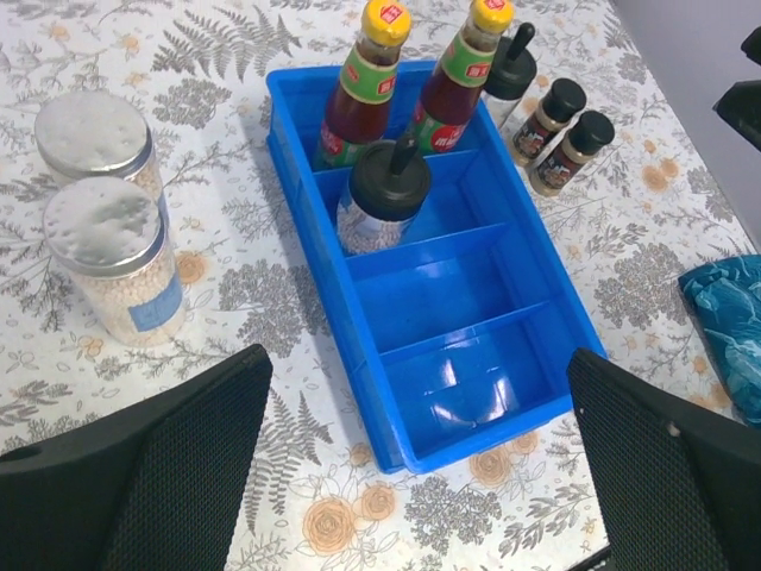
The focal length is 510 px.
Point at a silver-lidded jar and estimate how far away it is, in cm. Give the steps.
Position in the image: (105, 225)
Edge pixels: (82, 290), (164, 228)
Apparent size = √((164 − 82)² + (290 − 228)²) = 103 px
Physical size ≈ 6.0 cm
Distance from the camera = focal length × physical size ÷ apparent size = 510 × 6.0 ÷ 103 = 29.7 cm
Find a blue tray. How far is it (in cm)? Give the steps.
Position in the image: (490, 362)
Edge pixels: (317, 283), (534, 207)
Apparent size = √((534 − 317)² + (283 − 207)²) = 230 px
Physical size ≈ 20.5 cm
Distance from the camera = focal length × physical size ÷ apparent size = 510 × 20.5 ÷ 230 = 45.5 cm
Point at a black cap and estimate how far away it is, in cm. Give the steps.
Position in the image: (389, 179)
Edge pixels: (379, 142), (400, 220)
Apparent size = √((400 − 379)² + (220 − 142)²) = 81 px
Physical size ≈ 6.3 cm
Distance from the camera = focal length × physical size ÷ apparent size = 510 × 6.3 ÷ 81 = 39.7 cm
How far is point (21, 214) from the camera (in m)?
0.40
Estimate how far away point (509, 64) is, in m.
0.49
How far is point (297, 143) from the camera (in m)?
0.41
